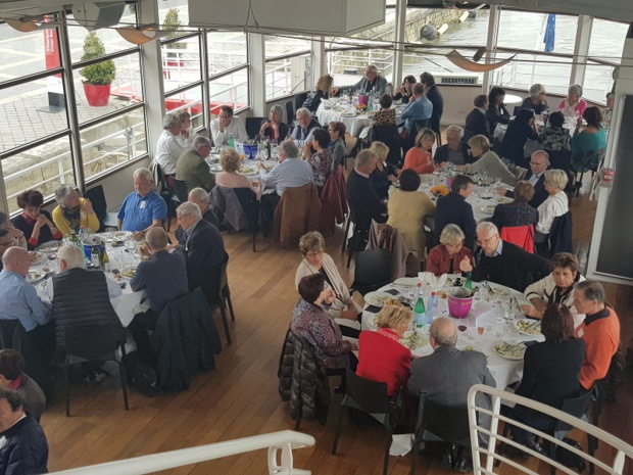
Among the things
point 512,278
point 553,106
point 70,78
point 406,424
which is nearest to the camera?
point 406,424

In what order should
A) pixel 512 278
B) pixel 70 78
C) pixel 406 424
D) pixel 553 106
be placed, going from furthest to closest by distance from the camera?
pixel 553 106, pixel 70 78, pixel 512 278, pixel 406 424

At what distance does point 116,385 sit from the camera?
5895 mm

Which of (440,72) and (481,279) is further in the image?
(440,72)

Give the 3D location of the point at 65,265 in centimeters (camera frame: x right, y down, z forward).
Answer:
(-187, 21, 533)

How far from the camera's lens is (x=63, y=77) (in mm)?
8242

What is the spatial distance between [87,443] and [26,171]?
401 cm

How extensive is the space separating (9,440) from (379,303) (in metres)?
2.76

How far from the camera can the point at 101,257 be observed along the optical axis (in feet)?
19.9

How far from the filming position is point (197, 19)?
20.8 ft

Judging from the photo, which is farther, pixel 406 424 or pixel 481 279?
pixel 481 279

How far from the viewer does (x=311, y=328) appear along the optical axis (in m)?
5.07

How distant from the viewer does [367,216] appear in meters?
7.73

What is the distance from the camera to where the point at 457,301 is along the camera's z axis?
5.21 meters

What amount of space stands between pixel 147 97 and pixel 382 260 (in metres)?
4.96

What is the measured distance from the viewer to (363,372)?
479 cm

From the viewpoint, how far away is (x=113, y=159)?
31.7 ft

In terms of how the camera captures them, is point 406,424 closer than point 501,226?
Yes

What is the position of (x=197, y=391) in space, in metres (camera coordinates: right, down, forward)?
(-0.97, 1.26, 5.82)

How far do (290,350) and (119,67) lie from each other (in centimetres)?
576

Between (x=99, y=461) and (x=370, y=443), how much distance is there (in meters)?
1.92

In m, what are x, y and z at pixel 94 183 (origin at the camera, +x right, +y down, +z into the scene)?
(-2.79, -0.68, 8.96)

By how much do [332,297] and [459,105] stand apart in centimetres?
946
